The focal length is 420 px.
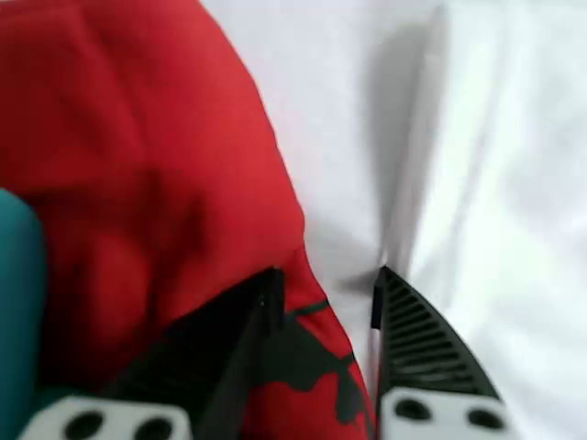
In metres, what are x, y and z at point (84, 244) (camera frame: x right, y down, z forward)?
(-0.053, 0.008, 0.112)

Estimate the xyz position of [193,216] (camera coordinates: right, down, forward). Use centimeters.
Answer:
(-2.4, 0.1, 11.3)

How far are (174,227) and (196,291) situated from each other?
19 mm

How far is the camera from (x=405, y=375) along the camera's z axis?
0.084 meters

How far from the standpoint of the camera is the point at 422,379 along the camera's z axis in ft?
0.273

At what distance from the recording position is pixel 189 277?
119mm

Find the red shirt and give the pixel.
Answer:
(138,173)

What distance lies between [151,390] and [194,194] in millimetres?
49

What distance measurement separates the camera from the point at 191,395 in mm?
82

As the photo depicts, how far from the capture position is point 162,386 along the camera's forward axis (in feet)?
0.277

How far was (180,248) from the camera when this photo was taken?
11.7cm

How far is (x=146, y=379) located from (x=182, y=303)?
3.5cm

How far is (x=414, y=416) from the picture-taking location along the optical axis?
76mm

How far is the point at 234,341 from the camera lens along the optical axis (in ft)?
0.318
